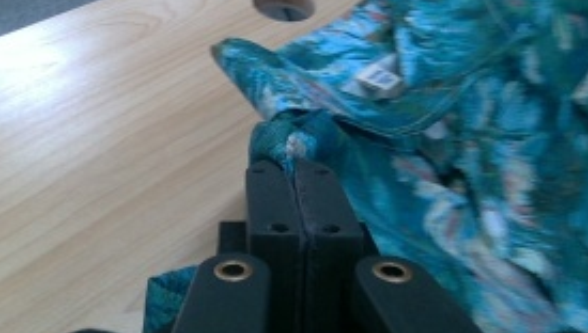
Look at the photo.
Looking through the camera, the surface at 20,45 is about 29cm away.
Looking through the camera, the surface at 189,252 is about 21cm away.
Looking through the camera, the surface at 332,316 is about 8cm away.
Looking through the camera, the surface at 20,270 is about 19cm away.
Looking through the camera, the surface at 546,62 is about 23cm away.
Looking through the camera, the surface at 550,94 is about 23cm away.
